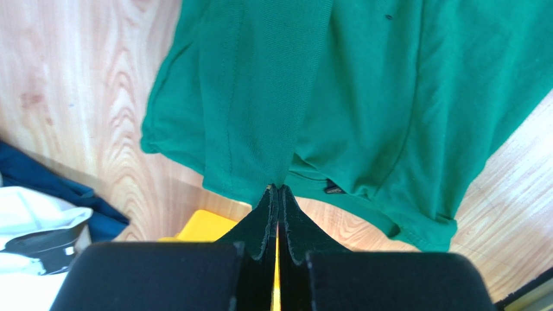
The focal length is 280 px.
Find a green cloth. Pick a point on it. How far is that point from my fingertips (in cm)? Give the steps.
Where the fingertips would meet: pixel (279, 194), depth ≈ 14.9 cm
Green cloth: pixel (367, 94), depth ≈ 17.6 cm
Ahead = object depth − fingertip depth = 17.6 − 14.9 = 2.7 cm
Right of the fingertips ≈ 5.6 cm
Down from the fingertips ≈ -5.9 cm
Total distance = √(ahead² + right² + down²) = √(2.7² + 5.6² + (-5.9)²) = 8.6 cm
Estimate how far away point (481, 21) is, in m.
0.147
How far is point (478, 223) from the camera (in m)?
0.227
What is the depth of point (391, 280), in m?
0.031
